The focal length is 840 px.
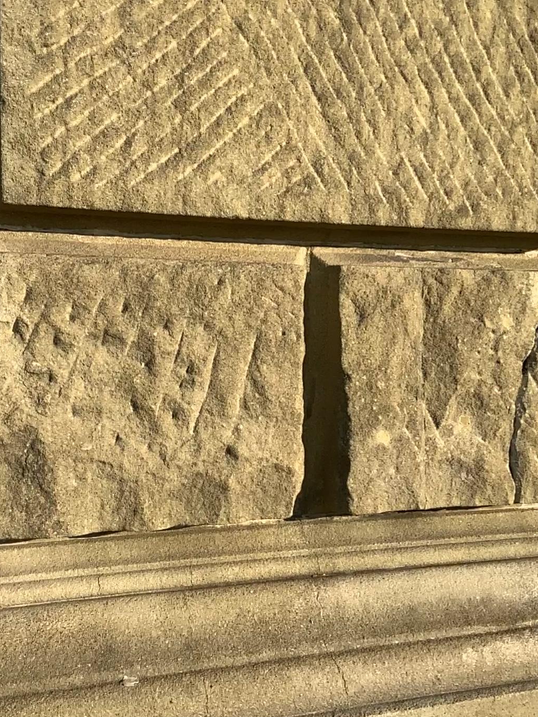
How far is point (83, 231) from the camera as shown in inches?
52.6

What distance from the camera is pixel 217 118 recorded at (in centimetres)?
133

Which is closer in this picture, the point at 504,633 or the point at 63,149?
the point at 63,149

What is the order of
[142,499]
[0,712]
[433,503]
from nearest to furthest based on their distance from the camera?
[0,712] < [142,499] < [433,503]

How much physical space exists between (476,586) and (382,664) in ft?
0.90

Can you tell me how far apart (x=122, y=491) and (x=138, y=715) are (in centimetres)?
34

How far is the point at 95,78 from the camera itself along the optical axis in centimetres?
126

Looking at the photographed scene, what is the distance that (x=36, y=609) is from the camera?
1.32 metres

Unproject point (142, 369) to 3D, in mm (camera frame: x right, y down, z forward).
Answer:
(-201, 18, 1324)

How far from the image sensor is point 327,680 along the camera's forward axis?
137cm

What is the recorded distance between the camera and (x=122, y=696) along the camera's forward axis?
1254 millimetres

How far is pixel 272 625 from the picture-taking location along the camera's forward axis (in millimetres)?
1413

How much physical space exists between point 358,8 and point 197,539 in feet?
3.11

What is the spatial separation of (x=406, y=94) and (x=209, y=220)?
405 millimetres

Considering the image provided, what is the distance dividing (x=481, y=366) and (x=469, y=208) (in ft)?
0.93

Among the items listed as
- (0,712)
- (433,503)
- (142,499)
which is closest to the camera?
(0,712)

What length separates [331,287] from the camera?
57.4 inches

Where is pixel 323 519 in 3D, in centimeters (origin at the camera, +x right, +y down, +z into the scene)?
(10, 30, 155)

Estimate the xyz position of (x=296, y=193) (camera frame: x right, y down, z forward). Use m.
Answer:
(0.04, -0.27, 1.39)

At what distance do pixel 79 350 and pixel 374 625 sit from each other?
0.70 metres

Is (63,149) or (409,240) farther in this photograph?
(409,240)

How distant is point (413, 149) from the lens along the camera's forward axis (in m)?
1.46

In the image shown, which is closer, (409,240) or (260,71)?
(260,71)
